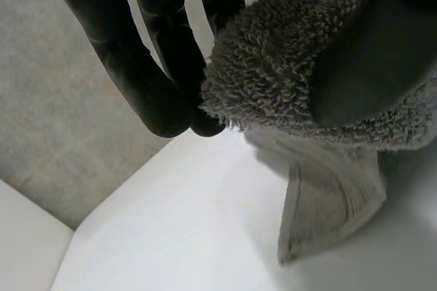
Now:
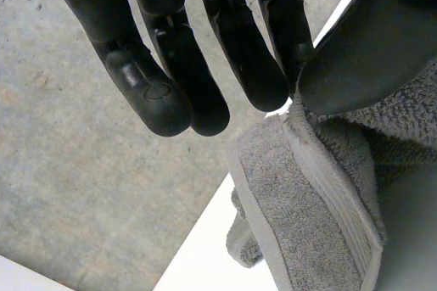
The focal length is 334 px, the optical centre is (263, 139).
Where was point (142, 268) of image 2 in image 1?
[90, 185]
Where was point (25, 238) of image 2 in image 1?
out of view
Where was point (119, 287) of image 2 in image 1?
[63, 197]
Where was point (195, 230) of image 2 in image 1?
[151, 163]
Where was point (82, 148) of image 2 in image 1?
[52, 51]
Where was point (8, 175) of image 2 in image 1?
out of view
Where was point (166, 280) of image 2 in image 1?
[112, 203]
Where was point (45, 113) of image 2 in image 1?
[16, 1]
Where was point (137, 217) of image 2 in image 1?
[96, 136]
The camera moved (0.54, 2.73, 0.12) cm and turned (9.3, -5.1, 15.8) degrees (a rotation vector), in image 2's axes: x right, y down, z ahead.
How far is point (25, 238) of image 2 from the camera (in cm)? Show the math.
Match in image 1: out of view, so can't triangulate
Depth ≈ 64.4 cm
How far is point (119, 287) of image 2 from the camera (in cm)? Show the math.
Match in image 1: (63, 197)
Lens distortion: small
Corrected for the turn = (63, 197) rotated by (-9.3, 5.1, -15.8) degrees = (122, 300)
Shift in y = 300 - 287 = 13 px
Pixels from centre = 300 - 139 = 161 px
Depth = (focal length · move down - pixels from centre · move ahead) / shift = (334 · 2.73 - 161 · 0.12) / 13 = (911.82 - 19.32) / 13 = 892.5 / 13 = 68.7 cm
